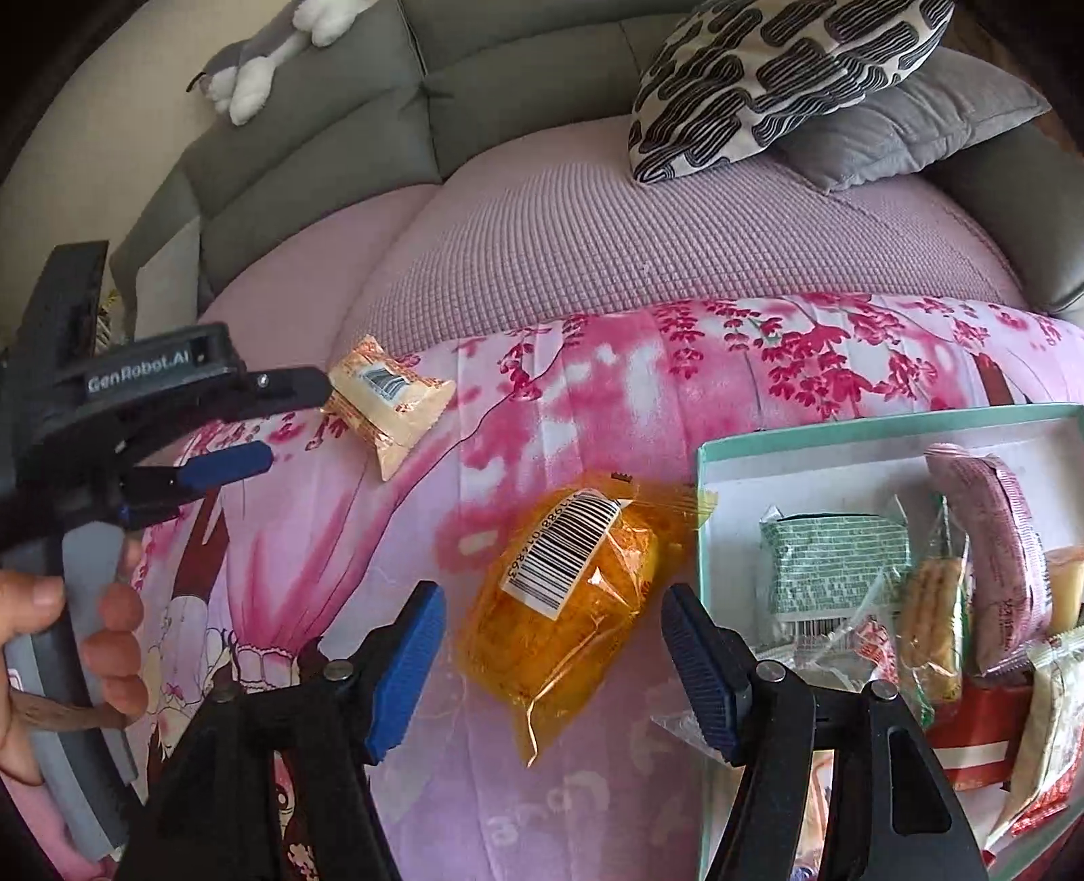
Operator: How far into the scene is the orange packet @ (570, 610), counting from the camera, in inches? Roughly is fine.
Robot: ~5 in.
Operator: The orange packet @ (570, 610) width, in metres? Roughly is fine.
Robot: ~0.05 m.
